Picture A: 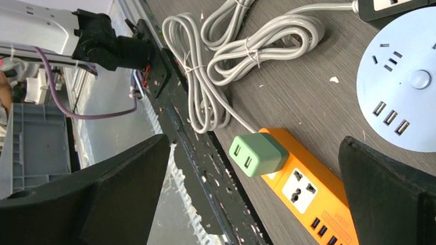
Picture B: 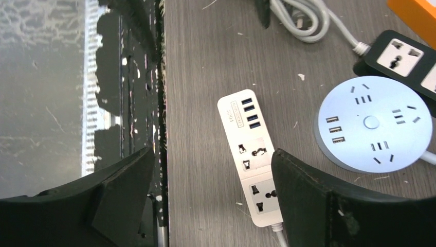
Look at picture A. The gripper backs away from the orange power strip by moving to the left.
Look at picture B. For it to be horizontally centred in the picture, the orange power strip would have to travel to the left.
